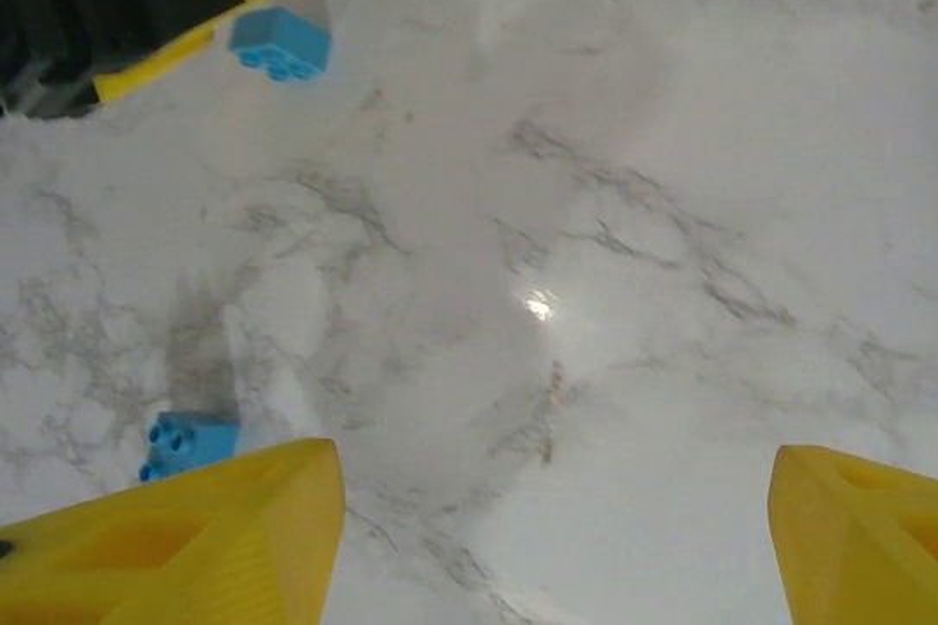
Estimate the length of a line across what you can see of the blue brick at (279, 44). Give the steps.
Actual size ≈ 3.0 cm
Edges: (267, 70), (295, 14)
Size in pixels = sqrt((295 - 267)^2 + (70 - 14)^2) = 63 px
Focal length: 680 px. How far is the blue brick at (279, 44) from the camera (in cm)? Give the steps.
Distance = focal length * actual size / size in pixels = 680 * 3.0 / 63 = 32.4 cm
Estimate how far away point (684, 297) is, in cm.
21.7
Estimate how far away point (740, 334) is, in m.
0.206
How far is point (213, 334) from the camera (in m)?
0.322
